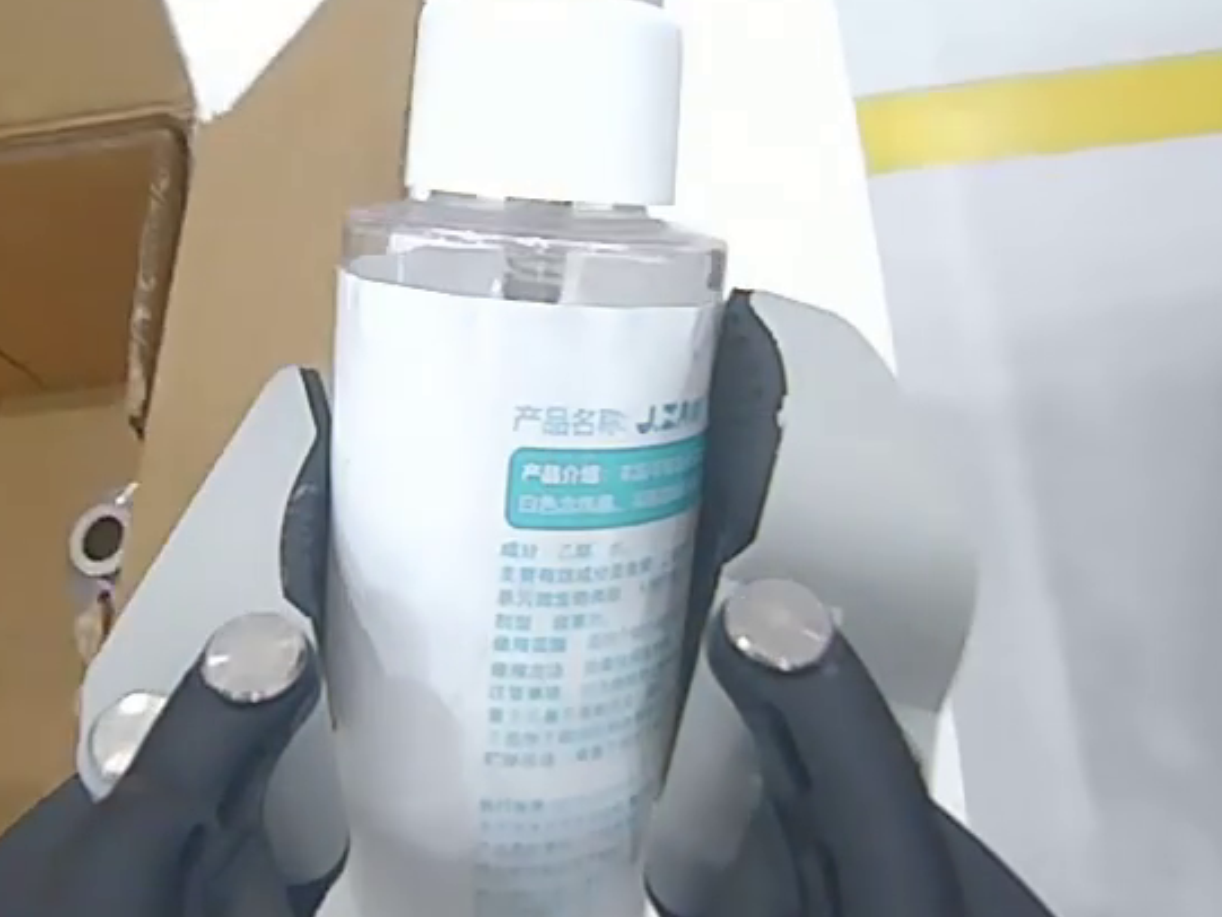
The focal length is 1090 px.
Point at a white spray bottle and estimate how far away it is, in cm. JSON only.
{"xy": [522, 315], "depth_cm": 9.9}
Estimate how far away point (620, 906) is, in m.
0.118
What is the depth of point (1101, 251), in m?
1.062
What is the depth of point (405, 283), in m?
0.102
